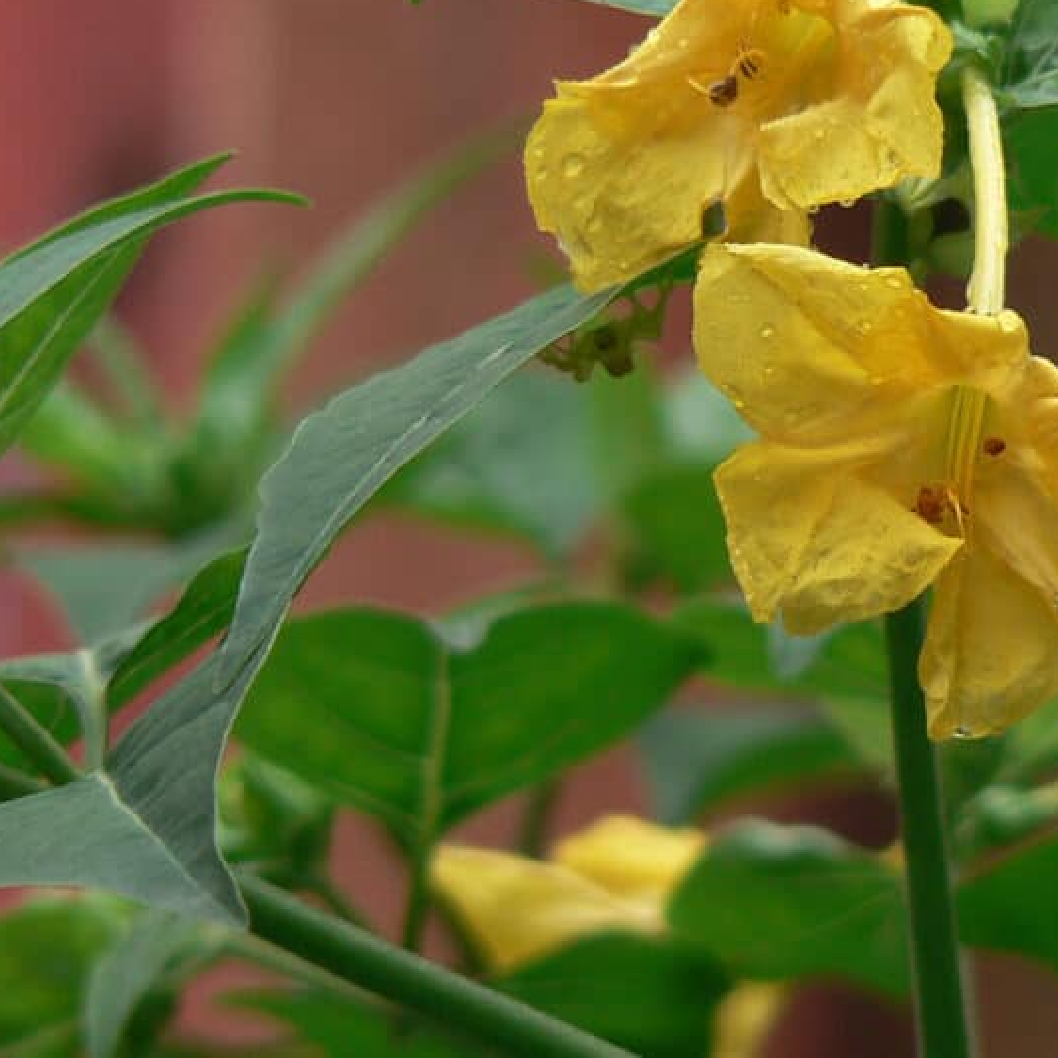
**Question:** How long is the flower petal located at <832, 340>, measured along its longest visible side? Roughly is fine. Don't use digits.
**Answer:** One inch

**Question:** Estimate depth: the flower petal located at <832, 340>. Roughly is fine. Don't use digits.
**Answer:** Nine inches

